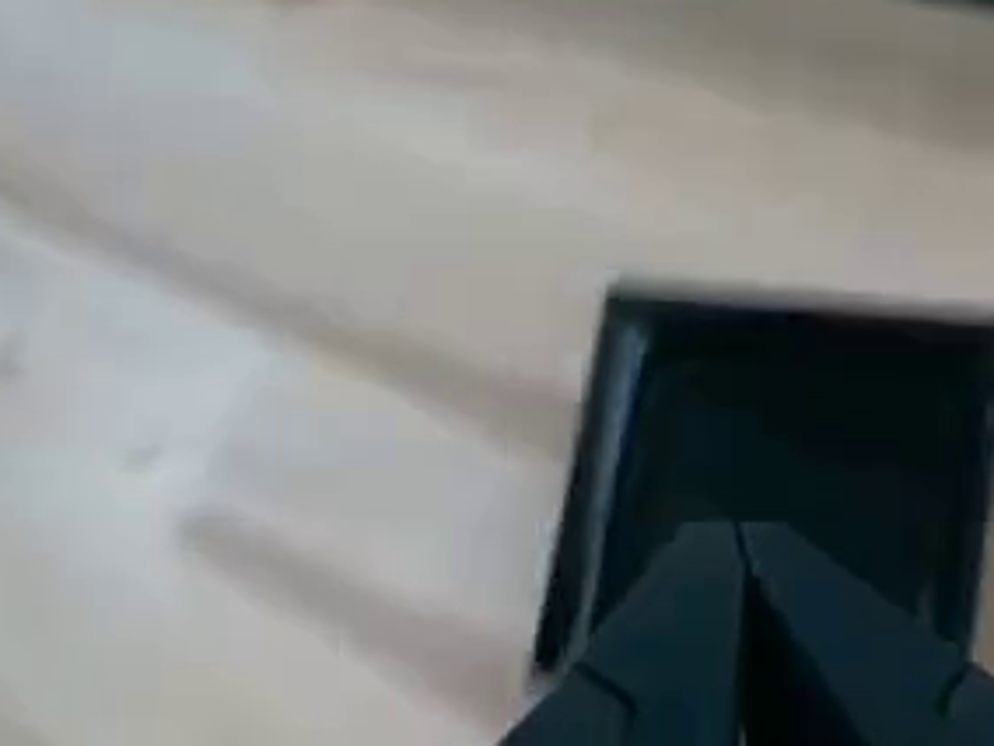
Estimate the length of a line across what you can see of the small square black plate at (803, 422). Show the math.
Real span ≈ 6.4 cm
Edges: (570, 472), (989, 510)
Span in pixels = √((989 - 570)² + (510 - 472)²) = 421 px
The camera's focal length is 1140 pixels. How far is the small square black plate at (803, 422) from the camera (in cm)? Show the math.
Depth = focal length × real span / span in pixels = 1140 × 6.4 / 421 = 17.3 cm
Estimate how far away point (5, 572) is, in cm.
23.5
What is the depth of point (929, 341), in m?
0.169
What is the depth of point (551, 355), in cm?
20.2
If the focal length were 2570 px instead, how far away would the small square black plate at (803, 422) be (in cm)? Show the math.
Depth = focal length × real span / span in pixels = 2570 × 6.4 / 421 = 39.1 cm
